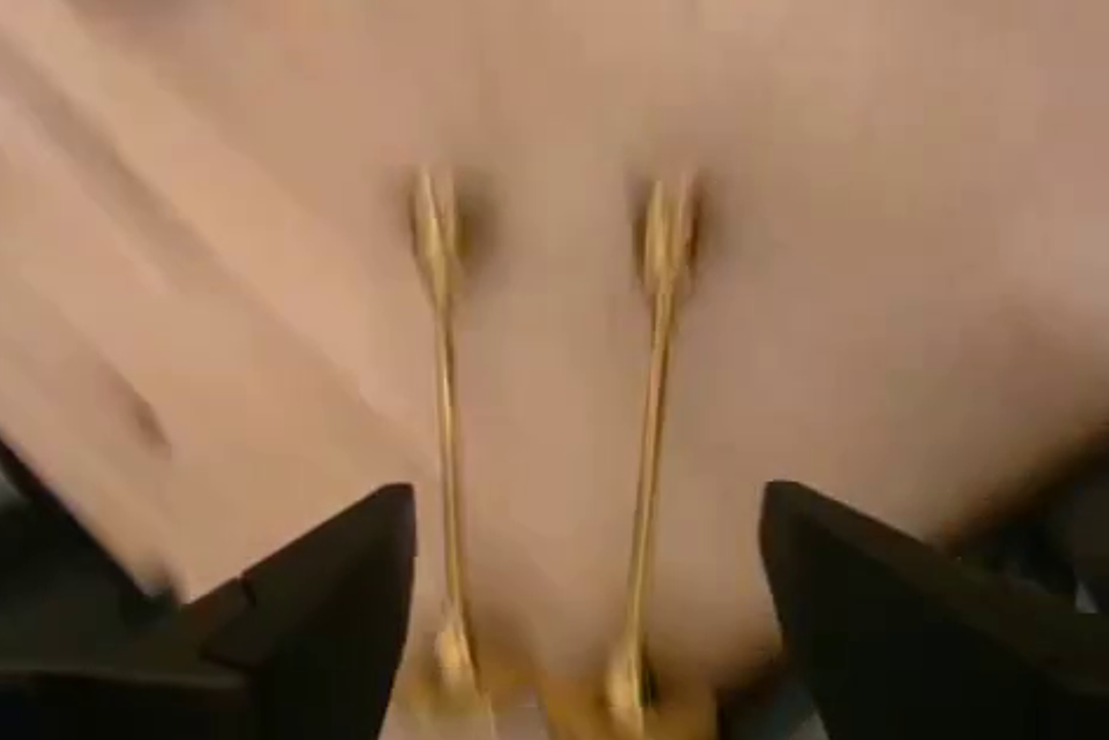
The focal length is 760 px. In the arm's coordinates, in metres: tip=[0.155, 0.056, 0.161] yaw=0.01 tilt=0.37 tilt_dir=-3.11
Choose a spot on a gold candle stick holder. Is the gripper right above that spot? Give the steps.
Gold candle stick holder: at (637, 720)
Going straight down, the gripper lands at: (725, 271)
Offset right in the picture: about -0.016 m
Offset up in the picture: about -0.194 m
Picture right, in the arm's axes = (cos(yaw), sin(yaw)) = (cos(0.01), sin(0.01)) = (1.000, 0.010)
Picture up, in the arm's axes = (-sin(yaw), cos(yaw)) = (-0.010, 1.000)
Move = offset right * picture right + offset up * picture up = -0.016 * (1.000, 0.010) + (-0.194) * (-0.010, 1.000) = (-0.014, -0.194) m
New position = tip + move = (0.155, 0.056) + (-0.014, -0.194) = (0.141, -0.138) m
Distance to move = sqrt((-0.014)^2 + (-0.194)^2) = 0.195 m
Lined up (within 0.02 m)? 0.195 >= 0.02, so no
